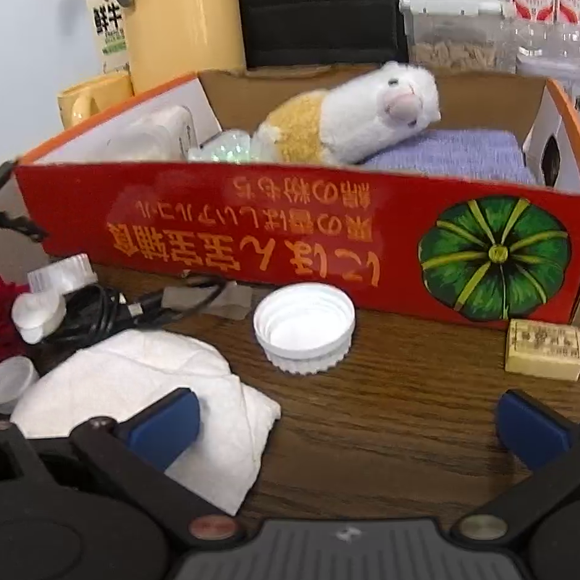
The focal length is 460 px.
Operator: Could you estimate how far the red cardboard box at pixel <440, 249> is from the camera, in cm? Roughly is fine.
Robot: It's roughly 17 centimeters from the lens.
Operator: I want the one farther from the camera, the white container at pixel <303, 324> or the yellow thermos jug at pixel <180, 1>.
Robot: The yellow thermos jug, by depth.
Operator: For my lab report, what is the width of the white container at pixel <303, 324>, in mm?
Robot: It's about 39 millimeters across.
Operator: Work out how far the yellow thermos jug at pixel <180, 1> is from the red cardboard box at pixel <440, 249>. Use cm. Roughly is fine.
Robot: That's roughly 41 centimeters.
